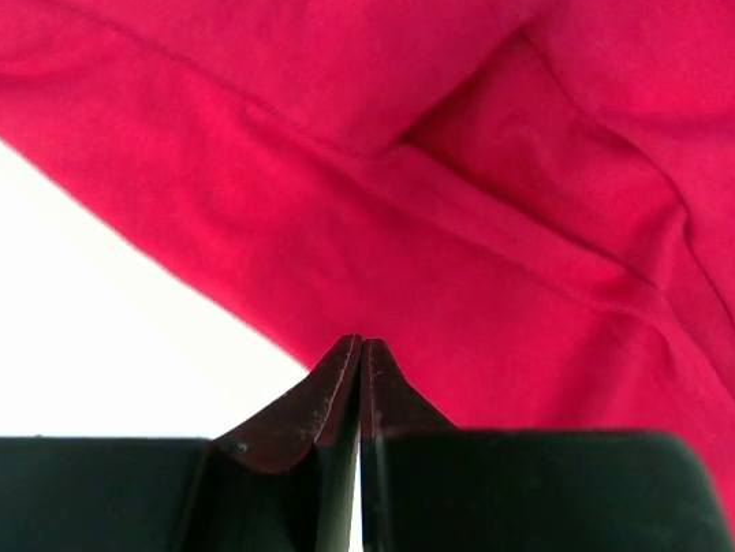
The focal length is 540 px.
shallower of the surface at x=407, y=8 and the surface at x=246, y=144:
the surface at x=407, y=8
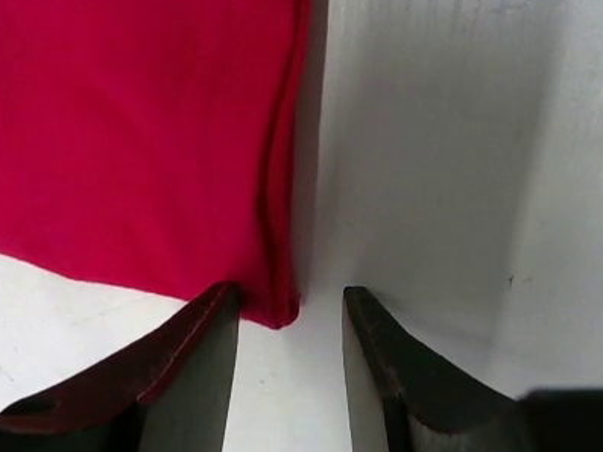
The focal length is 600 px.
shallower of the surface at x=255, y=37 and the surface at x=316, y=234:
the surface at x=255, y=37
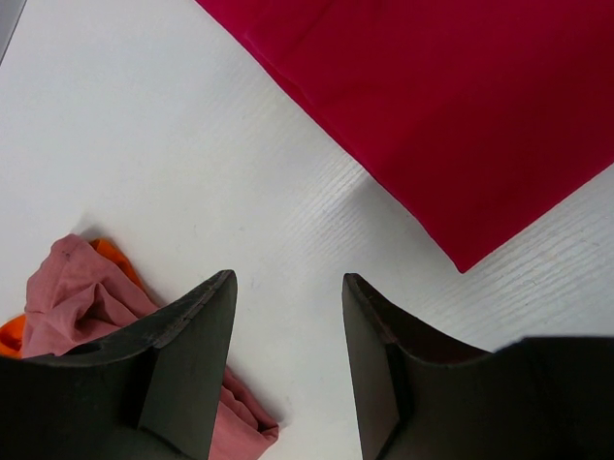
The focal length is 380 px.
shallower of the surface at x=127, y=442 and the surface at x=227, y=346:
the surface at x=127, y=442
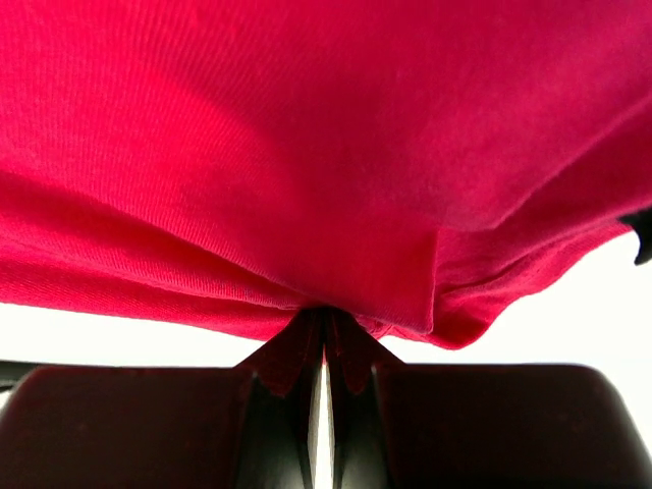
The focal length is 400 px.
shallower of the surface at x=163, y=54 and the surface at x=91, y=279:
the surface at x=163, y=54
